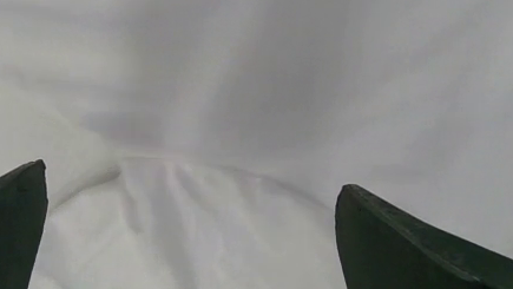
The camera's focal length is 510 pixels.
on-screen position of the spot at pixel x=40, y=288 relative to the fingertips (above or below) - below
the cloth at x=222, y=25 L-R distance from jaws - right: 1.4 cm
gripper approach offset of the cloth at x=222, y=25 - 8.6 cm
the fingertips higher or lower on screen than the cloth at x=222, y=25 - lower
